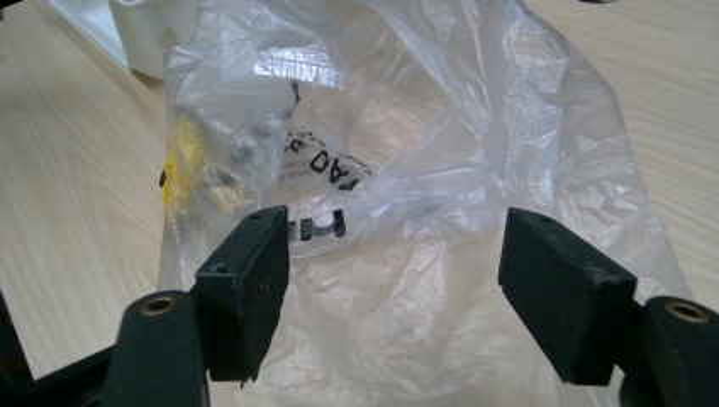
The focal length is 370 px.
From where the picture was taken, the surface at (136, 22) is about 26.1 cm away.
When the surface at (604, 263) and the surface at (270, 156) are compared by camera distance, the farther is the surface at (270, 156).
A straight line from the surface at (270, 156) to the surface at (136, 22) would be 16.8 cm long.
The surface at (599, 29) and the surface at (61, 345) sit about 44.3 cm from each other.
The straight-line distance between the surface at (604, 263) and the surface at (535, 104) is 15.3 cm.
